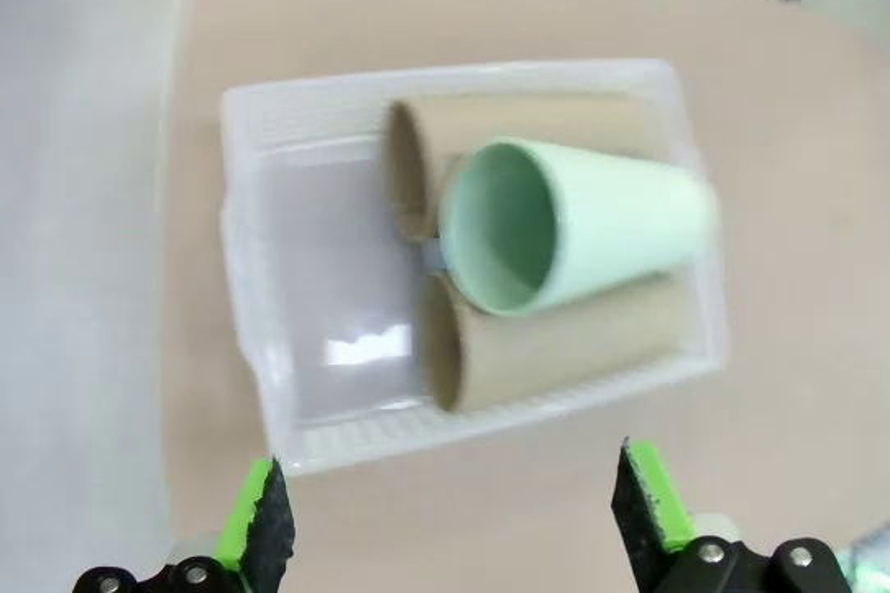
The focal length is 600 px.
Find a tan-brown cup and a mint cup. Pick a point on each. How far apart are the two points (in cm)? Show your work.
Tan-brown cup: pixel (483, 360), depth ~ 30.9 cm
Mint cup: pixel (591, 202), depth ~ 25.9 cm
Gap in the image plane ~ 8.8 cm
Depth gap = 30.9 - 25.9 = 5.0 cm
Distance = sqrt(gap in the image plane**2 + depth gap**2) = sqrt(8.8**2 + 5.0**2) = 10.1 cm
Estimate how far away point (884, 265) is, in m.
0.508
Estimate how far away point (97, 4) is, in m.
1.123
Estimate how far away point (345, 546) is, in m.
0.370
